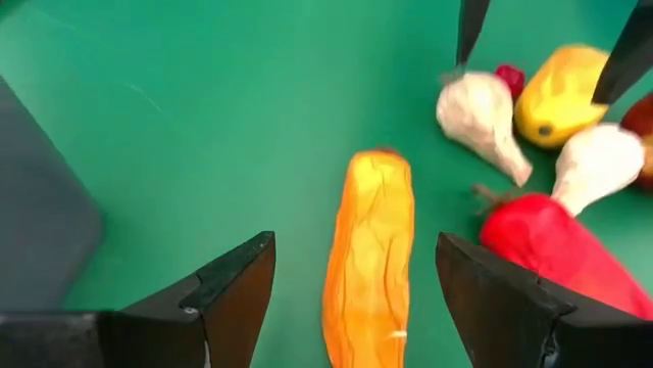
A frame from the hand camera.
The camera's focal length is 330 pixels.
Point x=257, y=175 has a depth from the camera of 183 millimeters.
Point x=516, y=343 has a depth from the camera of 70 millimeters.
Point x=462, y=224 has a depth from the camera of 175 millimeters.
